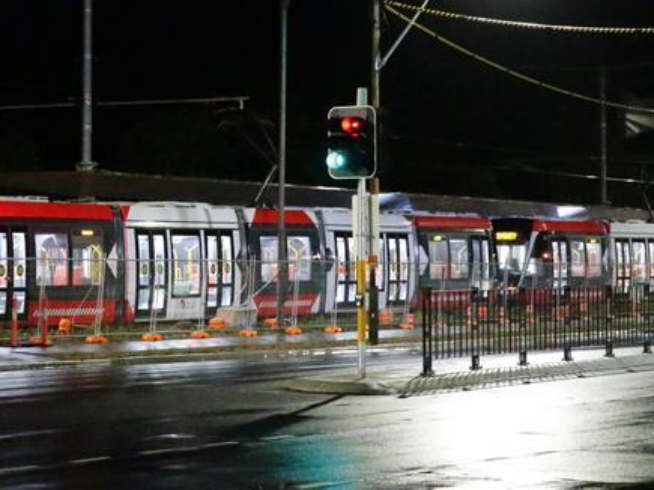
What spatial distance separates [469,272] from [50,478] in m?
33.3

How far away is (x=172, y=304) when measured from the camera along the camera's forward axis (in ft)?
126

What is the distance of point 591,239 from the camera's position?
53.5 meters

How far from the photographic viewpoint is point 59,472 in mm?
13059

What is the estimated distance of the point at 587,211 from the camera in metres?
58.5

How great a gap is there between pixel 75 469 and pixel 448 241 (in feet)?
118

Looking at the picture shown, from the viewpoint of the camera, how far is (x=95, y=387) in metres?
22.8

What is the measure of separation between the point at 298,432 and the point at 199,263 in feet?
75.8

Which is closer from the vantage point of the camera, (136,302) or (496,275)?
(136,302)

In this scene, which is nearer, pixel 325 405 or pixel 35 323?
pixel 325 405

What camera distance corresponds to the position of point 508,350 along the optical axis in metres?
27.2

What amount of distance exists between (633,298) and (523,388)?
9951mm

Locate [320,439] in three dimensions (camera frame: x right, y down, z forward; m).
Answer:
(-0.06, 2.04, 15.60)

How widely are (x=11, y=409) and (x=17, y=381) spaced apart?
577 cm

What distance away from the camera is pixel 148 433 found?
53.0 feet

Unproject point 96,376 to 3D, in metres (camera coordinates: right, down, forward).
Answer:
(-3.91, 2.24, 25.33)

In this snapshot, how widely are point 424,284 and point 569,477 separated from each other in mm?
32814

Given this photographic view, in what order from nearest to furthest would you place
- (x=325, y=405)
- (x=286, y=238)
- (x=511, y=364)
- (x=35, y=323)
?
1. (x=325, y=405)
2. (x=511, y=364)
3. (x=35, y=323)
4. (x=286, y=238)

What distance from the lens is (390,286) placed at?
45499 millimetres

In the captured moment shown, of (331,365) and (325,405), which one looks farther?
(331,365)

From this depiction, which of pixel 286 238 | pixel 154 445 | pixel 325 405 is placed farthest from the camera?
pixel 286 238

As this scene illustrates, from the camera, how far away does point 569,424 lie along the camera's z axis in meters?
17.1

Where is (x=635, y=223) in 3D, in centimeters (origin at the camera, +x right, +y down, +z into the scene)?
(1160, -82, 5600)
